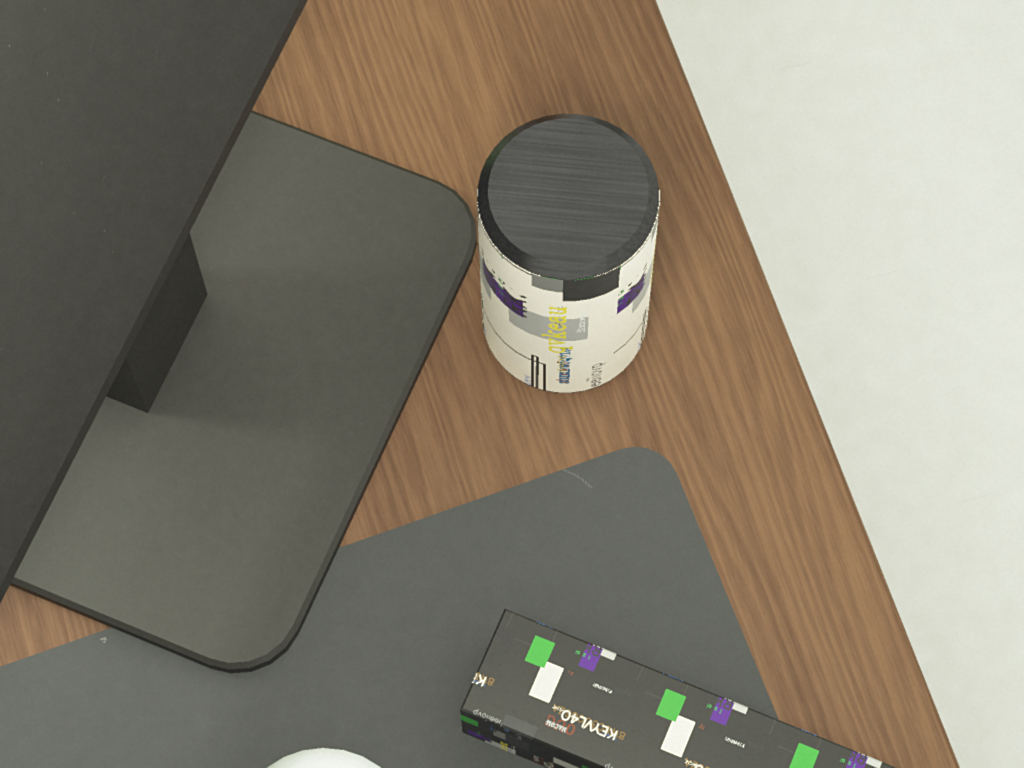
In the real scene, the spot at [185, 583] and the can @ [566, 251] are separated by 20.4 cm, point to point.
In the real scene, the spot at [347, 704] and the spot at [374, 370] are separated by 13.3 cm, point to point.
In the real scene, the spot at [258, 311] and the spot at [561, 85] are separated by 16.2 cm, point to point.
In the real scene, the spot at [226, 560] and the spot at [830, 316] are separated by 87.1 cm, point to point.
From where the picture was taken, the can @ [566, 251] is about 94.6 cm away.
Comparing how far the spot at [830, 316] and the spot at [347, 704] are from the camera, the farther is the spot at [830, 316].
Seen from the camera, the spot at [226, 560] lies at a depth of 102.1 cm.
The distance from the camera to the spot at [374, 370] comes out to 104.9 cm.
